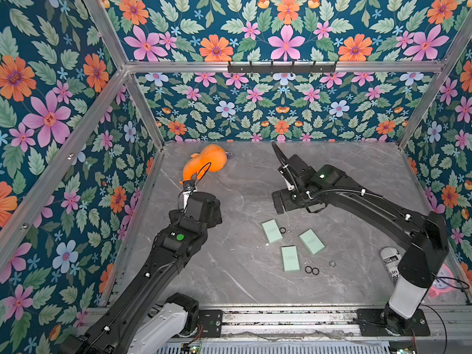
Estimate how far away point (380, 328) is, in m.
0.738
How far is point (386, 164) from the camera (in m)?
1.149
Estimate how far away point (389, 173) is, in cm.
111.4
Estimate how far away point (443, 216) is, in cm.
99.3
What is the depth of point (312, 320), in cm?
76.4
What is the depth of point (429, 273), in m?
0.456
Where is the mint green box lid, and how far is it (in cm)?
(290, 259), 85.6 cm
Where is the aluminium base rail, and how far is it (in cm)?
(326, 326), 75.7 cm
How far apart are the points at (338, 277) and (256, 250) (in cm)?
29.0
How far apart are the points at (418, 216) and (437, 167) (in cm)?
68.5
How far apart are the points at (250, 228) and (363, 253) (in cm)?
41.8
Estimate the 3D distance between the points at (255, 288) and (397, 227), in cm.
52.5
